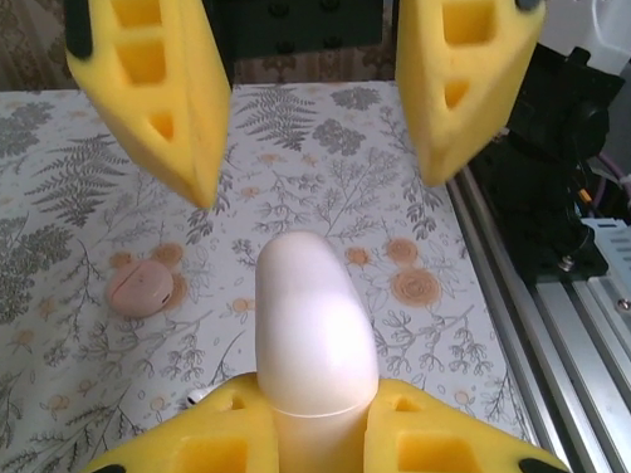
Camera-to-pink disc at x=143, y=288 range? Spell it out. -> three hundred seventy-two millimetres
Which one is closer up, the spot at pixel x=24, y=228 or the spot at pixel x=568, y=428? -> the spot at pixel x=568, y=428
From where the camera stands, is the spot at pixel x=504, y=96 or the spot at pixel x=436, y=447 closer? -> the spot at pixel x=436, y=447
